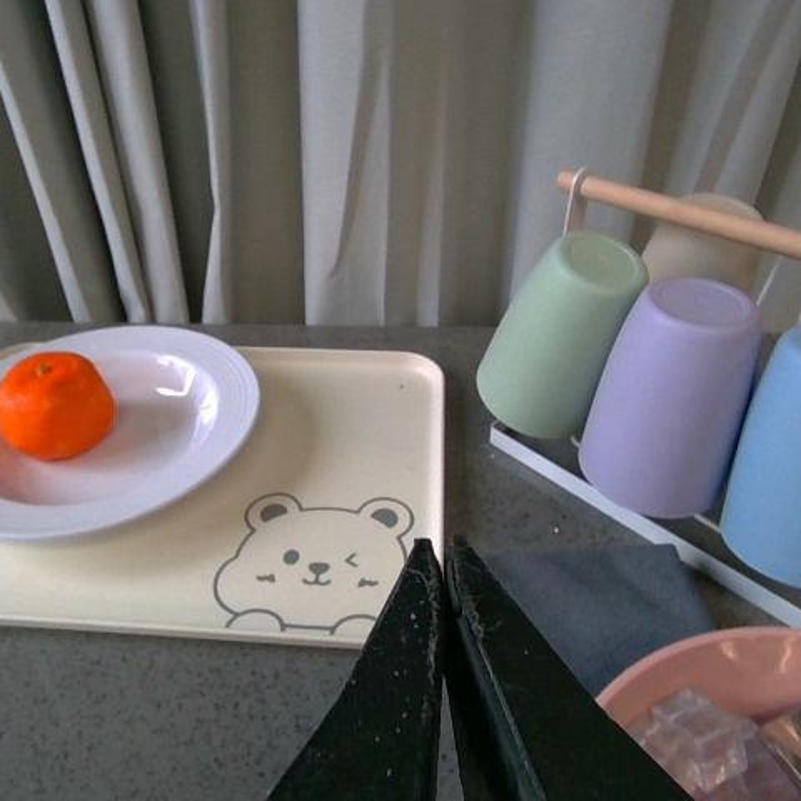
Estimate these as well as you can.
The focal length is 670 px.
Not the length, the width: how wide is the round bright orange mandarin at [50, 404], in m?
0.071 m or so.
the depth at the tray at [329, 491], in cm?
Approximately 43.0 cm.
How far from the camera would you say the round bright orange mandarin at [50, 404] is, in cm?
42.2 cm or so.
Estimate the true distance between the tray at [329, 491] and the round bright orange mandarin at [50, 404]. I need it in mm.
I'd say 186 mm.
